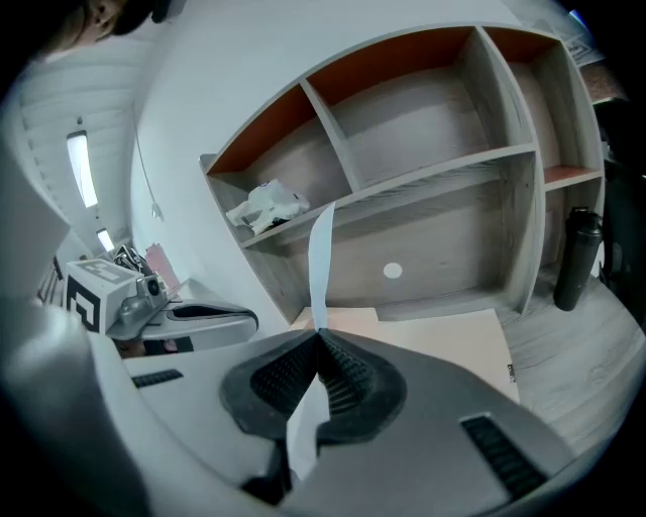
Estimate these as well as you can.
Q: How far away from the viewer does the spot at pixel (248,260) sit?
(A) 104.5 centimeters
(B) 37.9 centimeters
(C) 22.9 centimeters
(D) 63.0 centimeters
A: B
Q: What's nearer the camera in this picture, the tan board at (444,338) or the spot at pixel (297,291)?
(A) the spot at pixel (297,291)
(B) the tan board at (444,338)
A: B
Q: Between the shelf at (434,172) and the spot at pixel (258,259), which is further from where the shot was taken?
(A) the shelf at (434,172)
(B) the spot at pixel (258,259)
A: B
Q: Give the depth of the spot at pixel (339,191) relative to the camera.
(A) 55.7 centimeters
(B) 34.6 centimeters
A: B
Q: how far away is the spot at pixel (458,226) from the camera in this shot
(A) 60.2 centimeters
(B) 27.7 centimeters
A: B
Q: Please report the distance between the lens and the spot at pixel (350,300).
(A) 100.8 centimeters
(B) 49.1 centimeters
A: B
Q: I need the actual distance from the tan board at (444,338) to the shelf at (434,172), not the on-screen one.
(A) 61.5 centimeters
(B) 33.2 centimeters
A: B
